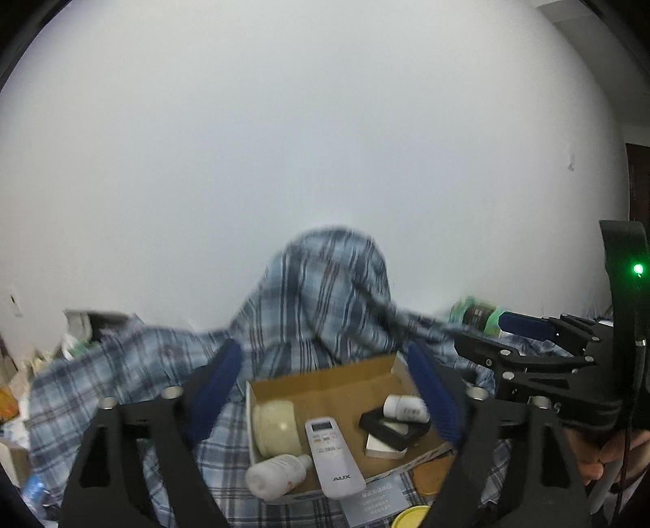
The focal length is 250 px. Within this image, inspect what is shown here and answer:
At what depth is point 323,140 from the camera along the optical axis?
0.411 metres

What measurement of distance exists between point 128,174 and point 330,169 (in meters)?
0.393

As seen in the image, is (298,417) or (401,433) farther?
(298,417)

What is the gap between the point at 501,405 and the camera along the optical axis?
6.2 centimetres

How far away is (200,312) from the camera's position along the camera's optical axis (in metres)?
0.449

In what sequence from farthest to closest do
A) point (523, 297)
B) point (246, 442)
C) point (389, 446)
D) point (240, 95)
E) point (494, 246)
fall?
point (523, 297), point (494, 246), point (240, 95), point (246, 442), point (389, 446)

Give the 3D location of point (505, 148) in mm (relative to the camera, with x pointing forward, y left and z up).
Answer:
(501, -511, 357)

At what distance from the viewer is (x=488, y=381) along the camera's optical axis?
0.322 m

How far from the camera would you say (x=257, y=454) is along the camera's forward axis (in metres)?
0.218

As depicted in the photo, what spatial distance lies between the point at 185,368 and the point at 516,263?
2.961ft

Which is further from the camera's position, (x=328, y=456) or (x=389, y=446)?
(x=389, y=446)

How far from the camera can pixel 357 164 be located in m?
0.439

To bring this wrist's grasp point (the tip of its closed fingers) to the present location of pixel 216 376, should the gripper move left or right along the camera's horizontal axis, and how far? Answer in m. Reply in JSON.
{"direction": "left", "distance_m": 0.042}

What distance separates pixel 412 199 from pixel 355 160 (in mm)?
149

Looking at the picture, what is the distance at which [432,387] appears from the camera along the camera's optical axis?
0.085 meters

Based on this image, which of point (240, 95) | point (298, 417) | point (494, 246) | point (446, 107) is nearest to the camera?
point (298, 417)

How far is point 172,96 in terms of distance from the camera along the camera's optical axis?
12.25 inches

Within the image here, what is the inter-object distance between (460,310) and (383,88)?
0.507 m

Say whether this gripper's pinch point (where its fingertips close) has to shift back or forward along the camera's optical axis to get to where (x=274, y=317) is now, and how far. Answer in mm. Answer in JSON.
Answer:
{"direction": "forward", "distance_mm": 186}

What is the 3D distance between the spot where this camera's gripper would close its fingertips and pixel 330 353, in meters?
0.241

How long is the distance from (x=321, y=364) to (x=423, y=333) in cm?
17.1

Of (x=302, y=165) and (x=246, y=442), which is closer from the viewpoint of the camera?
(x=246, y=442)

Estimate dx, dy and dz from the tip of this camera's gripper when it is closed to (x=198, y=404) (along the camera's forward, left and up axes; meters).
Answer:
(-0.061, 0.043, -0.010)

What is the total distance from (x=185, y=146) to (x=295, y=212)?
24.5cm

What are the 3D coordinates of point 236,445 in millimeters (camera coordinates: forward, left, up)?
(249, 113, -218)

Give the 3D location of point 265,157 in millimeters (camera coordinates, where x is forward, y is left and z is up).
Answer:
(398, 106, 206)

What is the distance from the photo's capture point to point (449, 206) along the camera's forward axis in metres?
0.511
